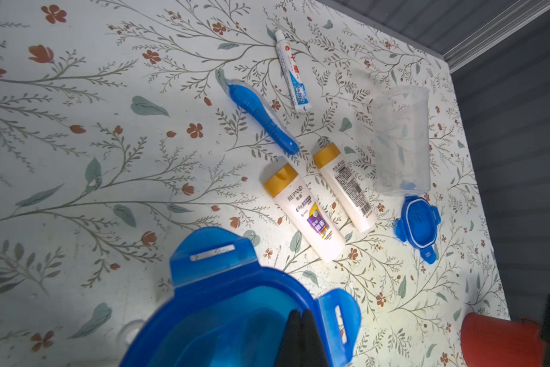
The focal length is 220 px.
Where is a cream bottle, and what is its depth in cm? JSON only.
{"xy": [287, 187], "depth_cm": 24.6}
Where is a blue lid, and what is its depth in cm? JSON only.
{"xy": [415, 227], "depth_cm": 37.2}
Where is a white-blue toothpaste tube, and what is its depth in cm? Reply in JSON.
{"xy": [284, 53], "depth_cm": 29.2}
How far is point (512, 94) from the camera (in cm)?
50.1
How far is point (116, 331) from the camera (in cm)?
17.5
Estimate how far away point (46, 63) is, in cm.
18.4
